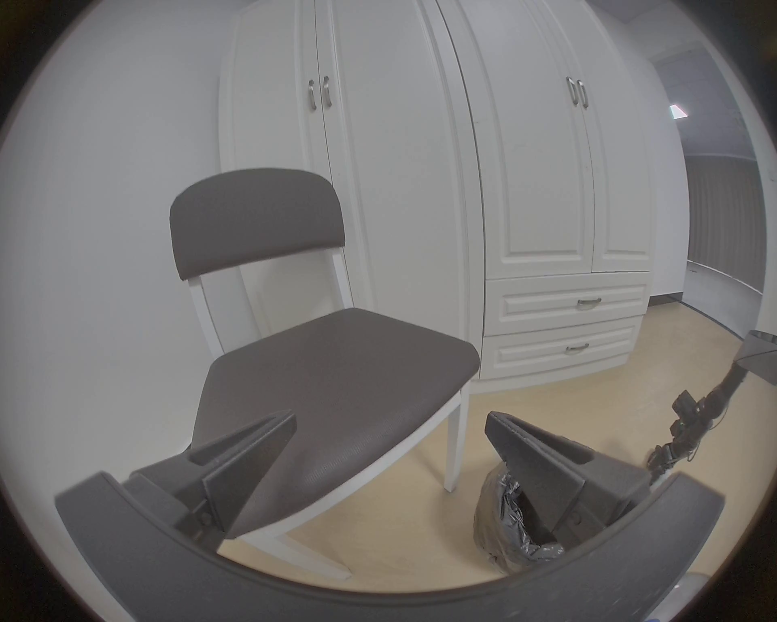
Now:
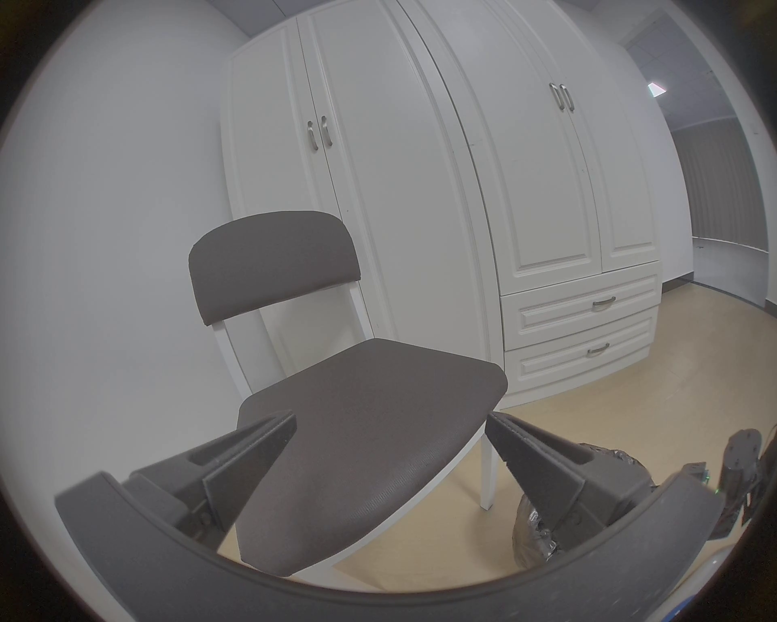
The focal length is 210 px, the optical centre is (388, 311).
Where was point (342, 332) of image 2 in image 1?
[321, 299]
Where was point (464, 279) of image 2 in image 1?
[451, 258]
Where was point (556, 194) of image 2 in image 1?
[556, 187]
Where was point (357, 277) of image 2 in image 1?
[341, 243]
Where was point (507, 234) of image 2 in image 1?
[501, 219]
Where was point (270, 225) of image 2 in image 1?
[257, 181]
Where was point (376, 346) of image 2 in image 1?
[354, 315]
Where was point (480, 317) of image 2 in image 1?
[462, 299]
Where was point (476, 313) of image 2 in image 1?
[459, 294]
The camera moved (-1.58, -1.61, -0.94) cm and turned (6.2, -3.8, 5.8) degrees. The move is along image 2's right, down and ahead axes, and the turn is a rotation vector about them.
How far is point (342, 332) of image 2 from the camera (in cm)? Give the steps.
In image 1: (321, 299)
Lens distortion: small
Corrected for the turn = (321, 299) rotated by (-6.2, 3.8, -5.8) degrees = (336, 328)
Shift in x = 336 - 342 = -6 px, too small to triangulate
Estimated depth ~ 66.8 cm
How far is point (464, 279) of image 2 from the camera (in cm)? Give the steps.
In image 1: (451, 258)
Lens distortion: small
Corrected for the turn = (451, 258) rotated by (-6.2, 3.8, -5.8) degrees = (460, 274)
Shift in y = 274 - 279 = -5 px, too small to triangulate
Estimated depth ~ 57.5 cm
